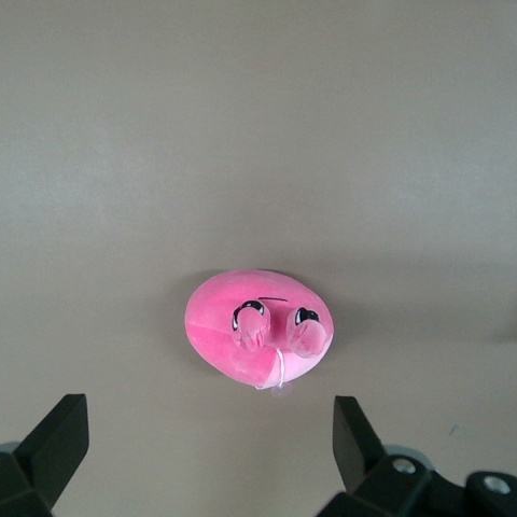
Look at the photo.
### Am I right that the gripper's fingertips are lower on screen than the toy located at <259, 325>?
Yes

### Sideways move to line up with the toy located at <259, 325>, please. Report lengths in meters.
Right 0.033 meters

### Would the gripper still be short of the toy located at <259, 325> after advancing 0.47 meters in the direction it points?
No

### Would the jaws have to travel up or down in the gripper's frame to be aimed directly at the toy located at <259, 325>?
Down

